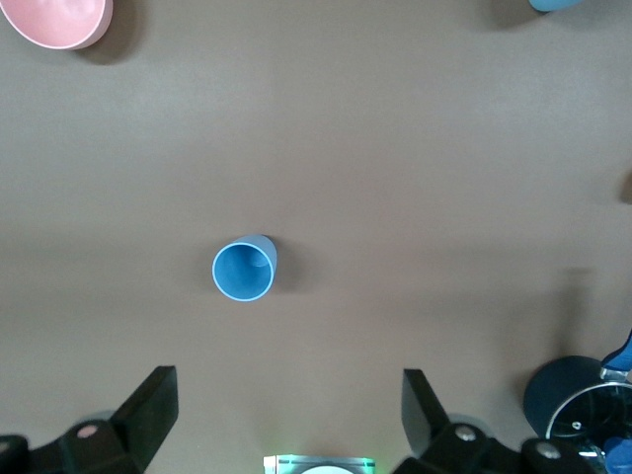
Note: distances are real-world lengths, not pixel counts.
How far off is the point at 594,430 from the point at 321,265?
18.51 inches

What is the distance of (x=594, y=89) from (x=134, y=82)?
2.110 feet

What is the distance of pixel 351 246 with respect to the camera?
0.586m

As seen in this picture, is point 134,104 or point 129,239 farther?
point 129,239

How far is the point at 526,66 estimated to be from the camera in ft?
1.703

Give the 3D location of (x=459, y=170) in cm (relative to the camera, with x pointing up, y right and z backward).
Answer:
(9.9, 20.5, -55.5)

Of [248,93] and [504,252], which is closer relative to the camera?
[248,93]

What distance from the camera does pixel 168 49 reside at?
52.6cm

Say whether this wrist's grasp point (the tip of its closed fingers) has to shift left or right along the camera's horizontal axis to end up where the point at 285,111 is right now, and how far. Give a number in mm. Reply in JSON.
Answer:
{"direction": "left", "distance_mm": 35}

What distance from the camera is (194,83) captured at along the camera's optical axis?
53.5 centimetres

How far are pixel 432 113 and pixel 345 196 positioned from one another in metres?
0.169

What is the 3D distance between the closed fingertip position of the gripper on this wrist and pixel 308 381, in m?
0.514

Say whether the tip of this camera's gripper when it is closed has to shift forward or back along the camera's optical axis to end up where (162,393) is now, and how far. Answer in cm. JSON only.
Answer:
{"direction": "back", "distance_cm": 2.9}

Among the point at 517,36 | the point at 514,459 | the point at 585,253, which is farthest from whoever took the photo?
the point at 585,253

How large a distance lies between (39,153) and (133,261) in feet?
0.681

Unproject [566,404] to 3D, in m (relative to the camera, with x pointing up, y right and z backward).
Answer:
(-0.240, 0.358, -0.546)

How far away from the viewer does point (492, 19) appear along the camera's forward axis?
0.507 metres

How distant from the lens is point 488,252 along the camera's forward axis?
583 millimetres

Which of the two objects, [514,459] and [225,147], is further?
[225,147]

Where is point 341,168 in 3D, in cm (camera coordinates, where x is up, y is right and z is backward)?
(10.2, 3.3, -55.8)

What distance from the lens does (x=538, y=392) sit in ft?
1.968

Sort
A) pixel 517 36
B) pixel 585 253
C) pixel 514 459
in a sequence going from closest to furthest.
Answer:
pixel 514 459
pixel 517 36
pixel 585 253

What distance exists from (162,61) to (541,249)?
620 millimetres

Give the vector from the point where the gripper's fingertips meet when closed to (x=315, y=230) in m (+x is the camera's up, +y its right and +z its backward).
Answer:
(0.072, 0.006, -0.418)

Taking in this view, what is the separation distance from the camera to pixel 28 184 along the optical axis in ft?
1.889

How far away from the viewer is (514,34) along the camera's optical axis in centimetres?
51.0

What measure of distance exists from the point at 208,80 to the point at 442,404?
63.4 centimetres
